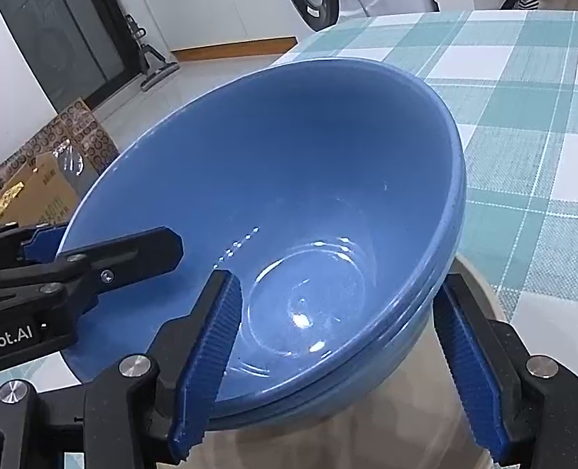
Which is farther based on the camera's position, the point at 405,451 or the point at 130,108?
the point at 130,108

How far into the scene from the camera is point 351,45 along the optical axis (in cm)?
52.8

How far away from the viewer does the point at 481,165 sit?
28.5cm

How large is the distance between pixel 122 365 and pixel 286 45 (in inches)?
77.97

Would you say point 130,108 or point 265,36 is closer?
point 265,36

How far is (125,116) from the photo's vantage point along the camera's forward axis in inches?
86.42

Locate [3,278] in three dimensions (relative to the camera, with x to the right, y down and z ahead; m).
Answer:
(-0.098, 0.018, 0.125)

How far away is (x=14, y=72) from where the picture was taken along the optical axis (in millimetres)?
1378

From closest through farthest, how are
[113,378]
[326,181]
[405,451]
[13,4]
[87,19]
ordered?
[113,378] < [405,451] < [326,181] < [13,4] < [87,19]

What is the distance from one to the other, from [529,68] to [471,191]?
178 mm

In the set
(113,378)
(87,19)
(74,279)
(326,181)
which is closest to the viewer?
(113,378)

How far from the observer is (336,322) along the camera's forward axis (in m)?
0.182

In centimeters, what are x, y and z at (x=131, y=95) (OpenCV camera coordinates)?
(-96.4, -79.9, 239.1)

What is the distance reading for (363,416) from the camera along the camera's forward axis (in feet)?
0.609

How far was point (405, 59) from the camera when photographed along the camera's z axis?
0.445 m

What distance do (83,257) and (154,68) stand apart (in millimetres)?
2595

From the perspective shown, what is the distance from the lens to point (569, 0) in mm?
1257

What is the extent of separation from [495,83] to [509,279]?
218 mm

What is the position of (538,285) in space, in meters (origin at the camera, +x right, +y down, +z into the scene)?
(0.132, 0.031, 0.205)

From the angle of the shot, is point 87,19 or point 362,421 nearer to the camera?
point 362,421

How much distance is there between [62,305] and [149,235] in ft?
0.187

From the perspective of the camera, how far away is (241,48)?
2076mm

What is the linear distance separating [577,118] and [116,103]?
8.245ft
